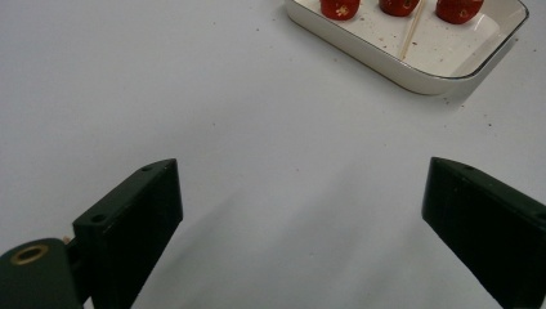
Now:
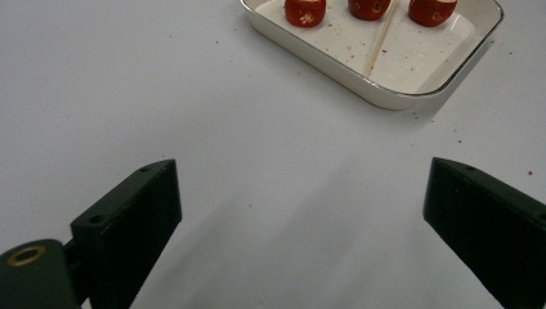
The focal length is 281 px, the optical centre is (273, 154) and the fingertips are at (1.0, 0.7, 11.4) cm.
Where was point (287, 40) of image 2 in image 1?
[325, 28]
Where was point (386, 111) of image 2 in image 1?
[419, 96]
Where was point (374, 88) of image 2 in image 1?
[410, 71]
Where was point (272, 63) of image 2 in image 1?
[310, 50]
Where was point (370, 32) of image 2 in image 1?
[400, 26]
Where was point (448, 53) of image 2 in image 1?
[475, 48]
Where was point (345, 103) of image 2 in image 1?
[380, 87]
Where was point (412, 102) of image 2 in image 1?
[445, 86]
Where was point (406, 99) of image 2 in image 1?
[440, 83]
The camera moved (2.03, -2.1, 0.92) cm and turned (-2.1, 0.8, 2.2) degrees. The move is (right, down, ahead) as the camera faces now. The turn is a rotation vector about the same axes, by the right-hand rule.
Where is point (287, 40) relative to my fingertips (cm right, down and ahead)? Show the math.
Same point in image 1: (325, 28)
Lens distortion: small
Corrected for the turn = (325, 28) rotated by (2.1, -0.8, -2.2) degrees = (317, 14)
Disparity in x = 317 − 287 = 30 px
Pixels from centre = 317 − 273 = 44 px
Depth = (focal length × move right − pixels from centre × move ahead) / disparity = (281 × 2.03 − 44 × 0.92) / 30 = (570.43 − 40.48) / 30 = 529.95 / 30 = 17.7 cm
Right of the camera = (x − centre x) × depth / focal length = (287 − 273) × 17.7 / 281 = 0.9 cm
Down from the camera = (y − centre y) × depth / focal length = (40 − 154) × 17.7 / 281 = -7.2 cm
From the fingertips = (right, down, depth) − fingertips = (0.9, -7.2, 17.7) − (1.0, 0.7, 11.4) = (-0.1, -7.9, 6.3) cm
Between the fingers? no
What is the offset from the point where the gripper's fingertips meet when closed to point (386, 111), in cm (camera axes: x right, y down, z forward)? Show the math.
Same point in image 1: (419, 96)
Lens distortion: small
Corrected for the turn = (419, 96) rotated by (2.1, -0.8, -2.2) degrees = (413, 80)
Disparity in y = 80 − 111 = -31 px
Pixels from centre = 80 − 154 = -74 px
Depth = (focal length × move down − pixels from centre × move ahead) / disparity = (281 × (-2.1) − (-74) × 0.92) / (-31) = (-590.1 − (-68.08)) / (-31) = -522.02 / (-31) = 16.8 cm
Right of the camera = (x − centre x) × depth / focal length = (386 − 273) × 16.8 / 281 = 6.8 cm
Down from the camera = (y − centre y) × depth / focal length = (111 − 154) × 16.8 / 281 = -2.6 cm
From the fingertips = (right, down, depth) − fingertips = (6.8, -2.6, 16.8) − (1.0, 0.7, 11.4) = (5.8, -3.3, 5.4) cm
Between the fingers? no
